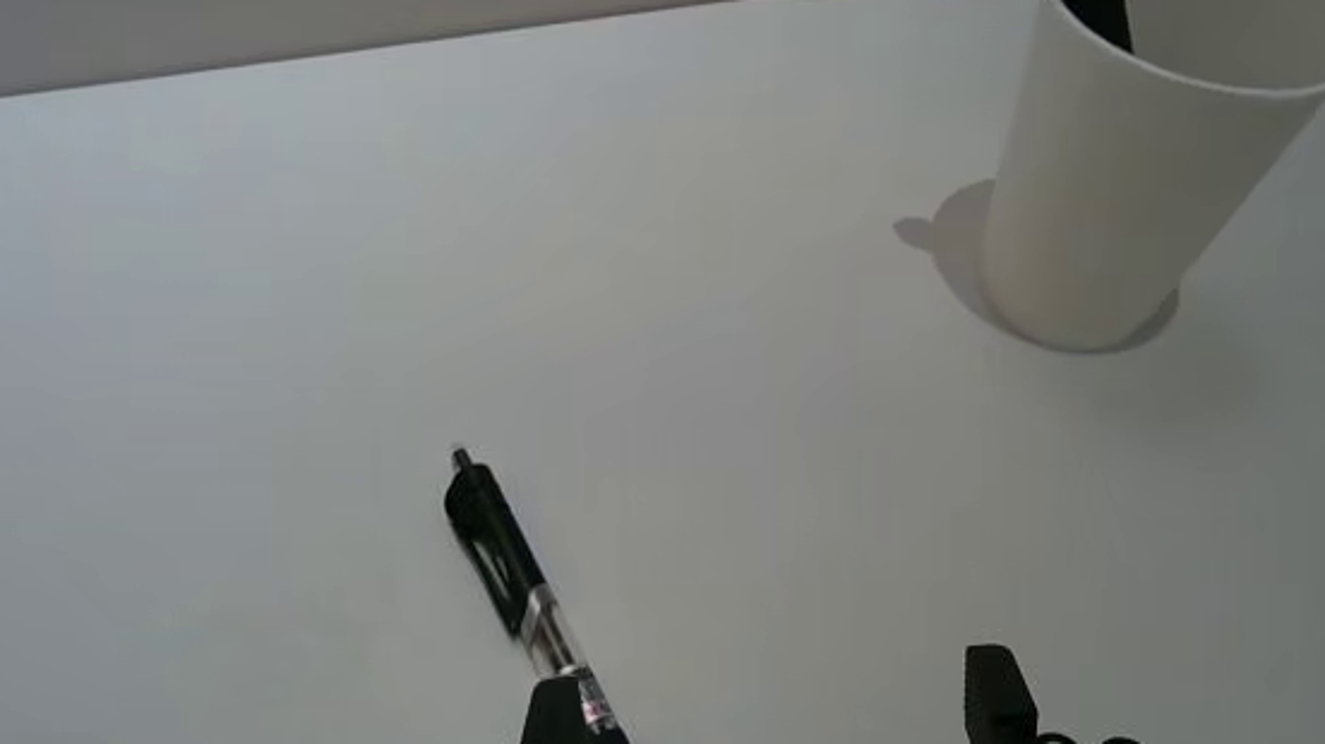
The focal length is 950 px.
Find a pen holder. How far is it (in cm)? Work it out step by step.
Location: (1134, 154)
Edge pixels: (1033, 42), (1235, 209)
Span in the image = sqrt((1235 - 1033)**2 + (209 - 42)**2) = 262 px
Physical span ~ 7.5 cm
Depth = focal length * physical span / span in the image = 950 * 7.5 / 262 = 27.2 cm
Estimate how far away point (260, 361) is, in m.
0.287
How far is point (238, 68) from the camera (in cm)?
38.1
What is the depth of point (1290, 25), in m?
0.273
